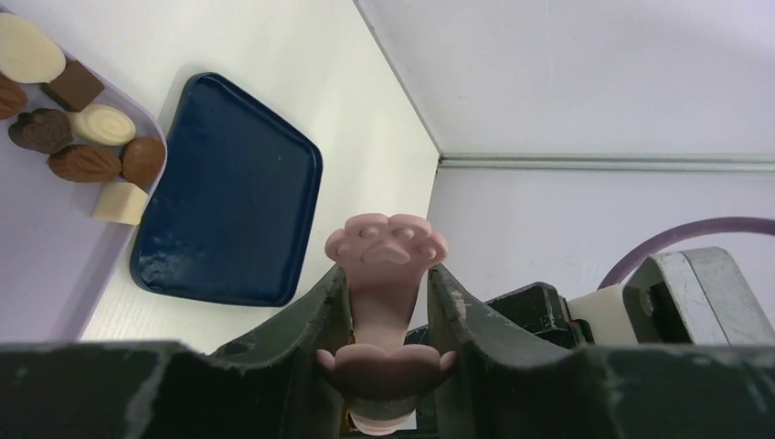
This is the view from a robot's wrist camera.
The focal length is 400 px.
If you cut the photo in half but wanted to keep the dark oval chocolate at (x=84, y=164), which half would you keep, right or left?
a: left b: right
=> a
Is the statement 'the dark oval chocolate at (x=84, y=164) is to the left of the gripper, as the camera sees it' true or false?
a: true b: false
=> a
